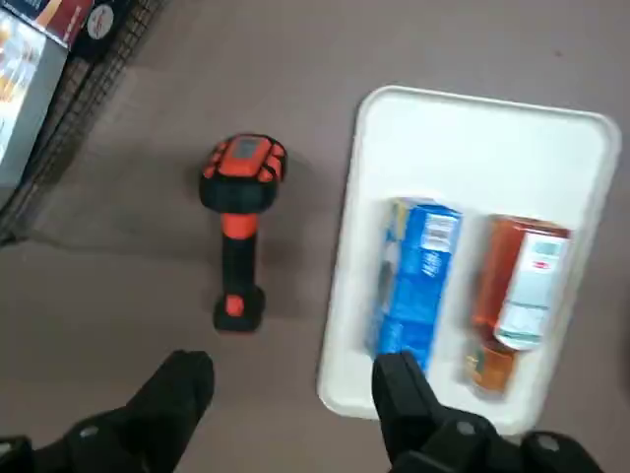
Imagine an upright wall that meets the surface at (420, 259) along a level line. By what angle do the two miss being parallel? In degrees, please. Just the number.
90

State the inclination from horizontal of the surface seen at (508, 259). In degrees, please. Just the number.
80

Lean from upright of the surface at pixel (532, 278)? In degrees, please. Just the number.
88

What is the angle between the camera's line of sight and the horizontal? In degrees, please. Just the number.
77

